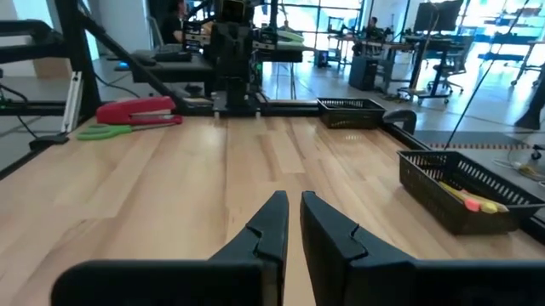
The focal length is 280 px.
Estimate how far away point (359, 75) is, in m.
4.438
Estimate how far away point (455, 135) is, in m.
3.046
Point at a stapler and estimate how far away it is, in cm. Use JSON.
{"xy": [129, 113], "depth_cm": 62.3}
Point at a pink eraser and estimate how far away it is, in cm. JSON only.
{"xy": [472, 204], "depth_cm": 29.7}
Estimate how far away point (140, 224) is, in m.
0.335
